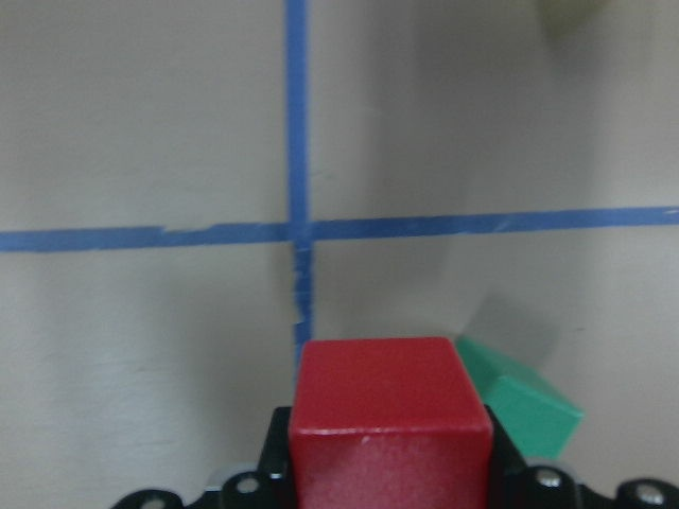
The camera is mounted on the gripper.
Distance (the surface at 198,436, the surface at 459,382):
17 cm
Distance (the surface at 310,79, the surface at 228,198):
7 cm
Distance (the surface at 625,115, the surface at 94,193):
26 cm
